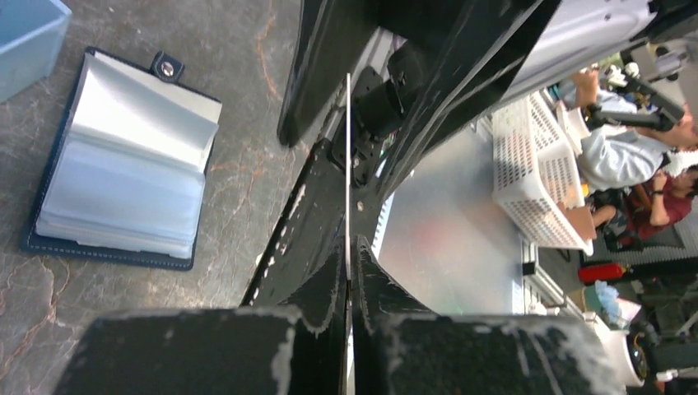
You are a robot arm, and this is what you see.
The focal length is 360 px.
### Hey, which is nearer the camera, the spot at pixel (337, 146) or the spot at pixel (133, 204)?
spot at pixel (133, 204)

### Not the pixel distance, the real one: how far is the spot at pixel (234, 243) from the spot at pixel (95, 294)? (in millimeters) Digits only.
106

### What's the camera depth reading for the spot at pixel (234, 243)? (in millimeters) Digits only.
313

### How far off is the spot at pixel (340, 174) from whoever took this picture? (in millimeters) Digits only.
434

### camera to the spot at pixel (607, 95) distance pls
(in millimeters) Digits only.
1287

### Compute the depth of the spot at pixel (391, 350) in camera coordinates. (in millimeters) Digits only.
33

